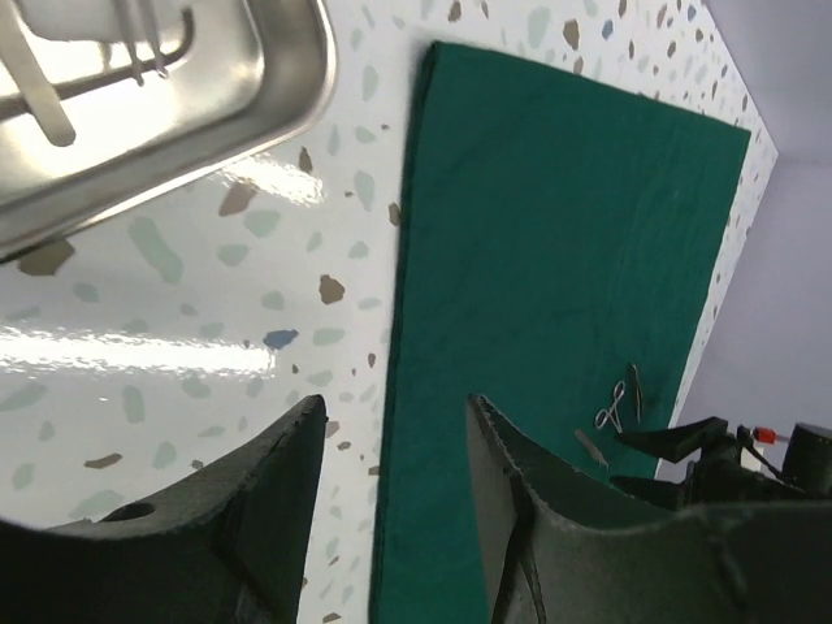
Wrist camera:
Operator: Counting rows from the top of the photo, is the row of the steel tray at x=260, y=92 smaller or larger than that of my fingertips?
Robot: smaller
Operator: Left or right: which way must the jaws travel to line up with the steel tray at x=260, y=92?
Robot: left
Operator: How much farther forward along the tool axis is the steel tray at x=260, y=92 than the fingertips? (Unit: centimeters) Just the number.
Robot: 13.8
